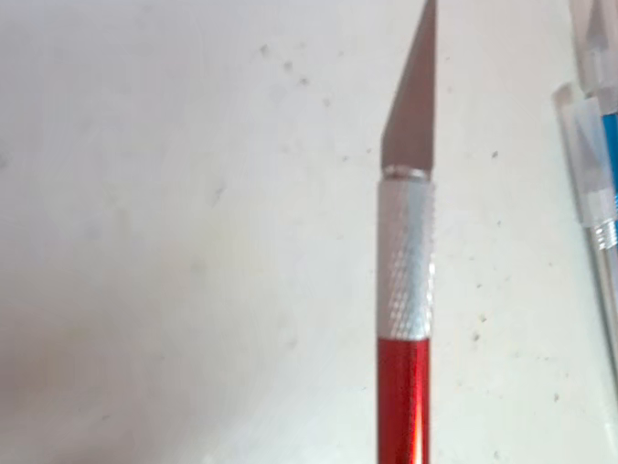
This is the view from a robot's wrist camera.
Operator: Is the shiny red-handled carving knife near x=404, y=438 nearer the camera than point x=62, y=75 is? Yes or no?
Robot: Yes
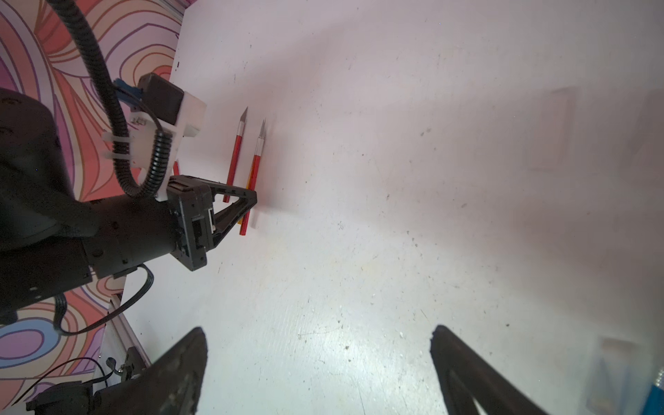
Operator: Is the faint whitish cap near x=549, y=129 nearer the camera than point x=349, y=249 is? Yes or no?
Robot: Yes
